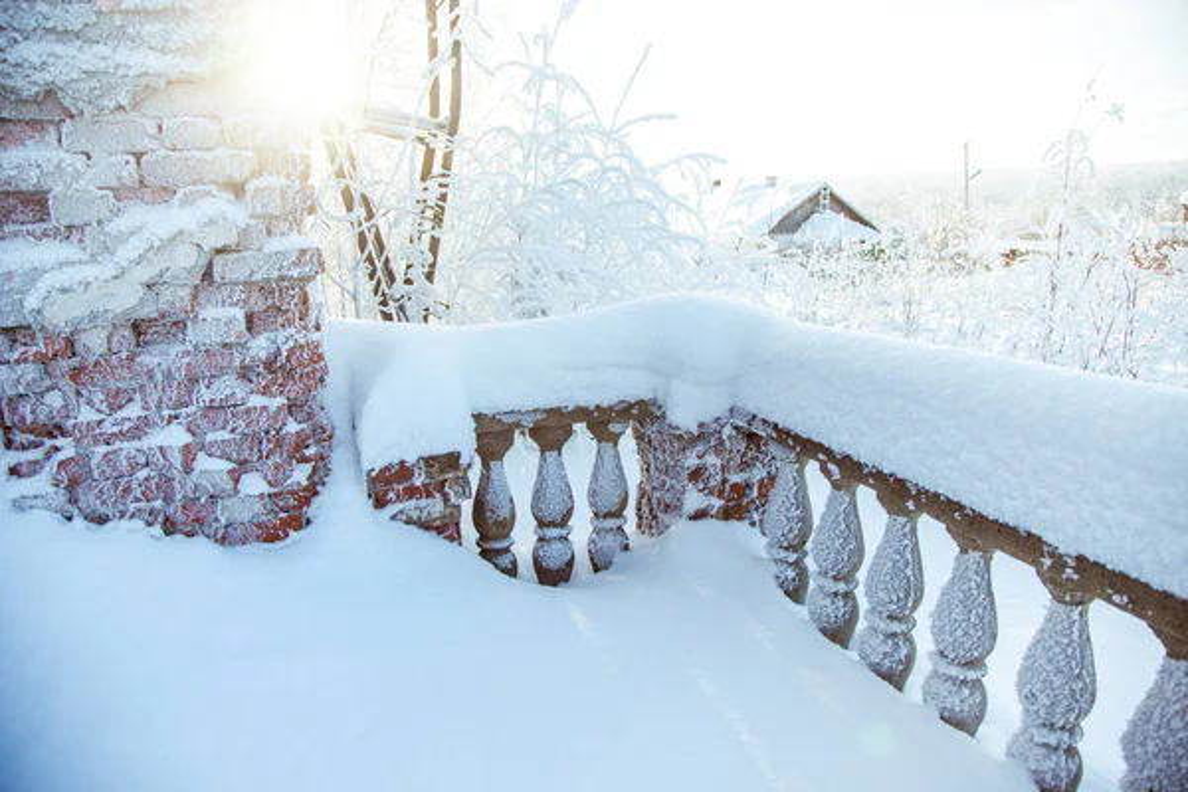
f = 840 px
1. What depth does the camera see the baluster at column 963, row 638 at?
2.48 m or so.
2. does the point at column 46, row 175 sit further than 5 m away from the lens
no
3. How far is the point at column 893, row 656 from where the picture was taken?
2.76 m or so.
